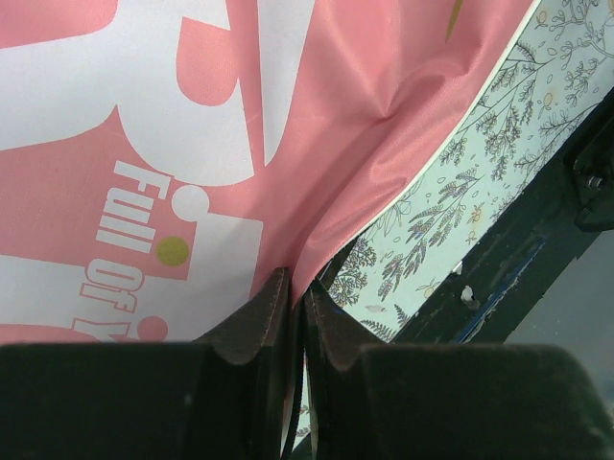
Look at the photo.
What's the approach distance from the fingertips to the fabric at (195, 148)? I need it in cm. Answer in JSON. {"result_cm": 3.2}
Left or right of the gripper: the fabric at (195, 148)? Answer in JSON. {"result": "left"}
